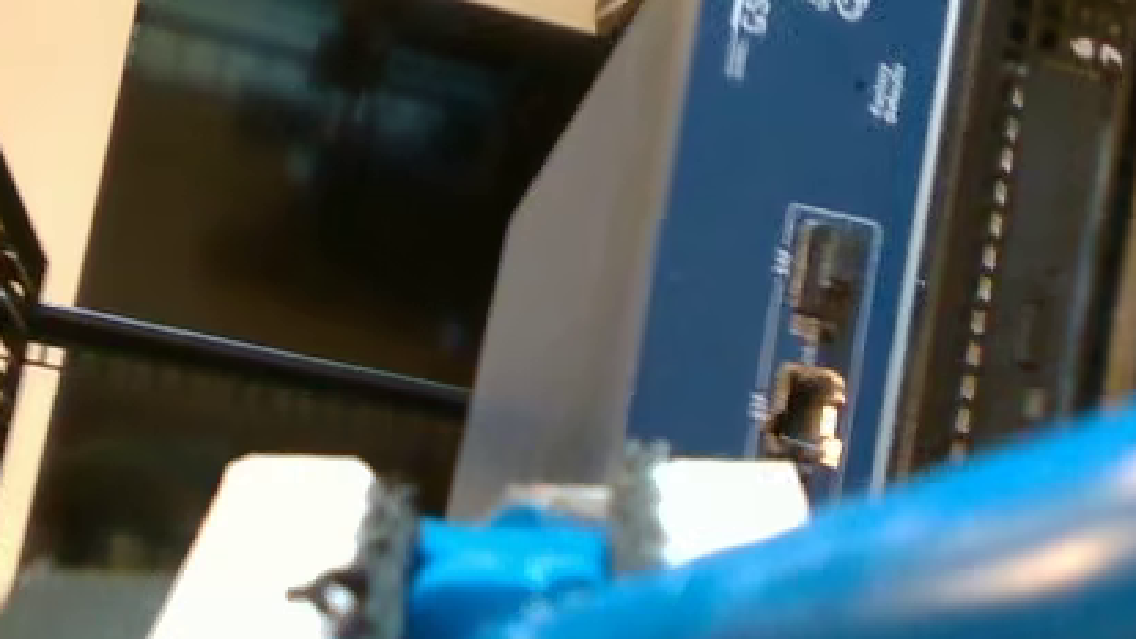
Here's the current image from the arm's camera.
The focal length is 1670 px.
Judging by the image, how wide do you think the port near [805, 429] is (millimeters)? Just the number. 12
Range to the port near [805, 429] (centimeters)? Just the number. 27.4
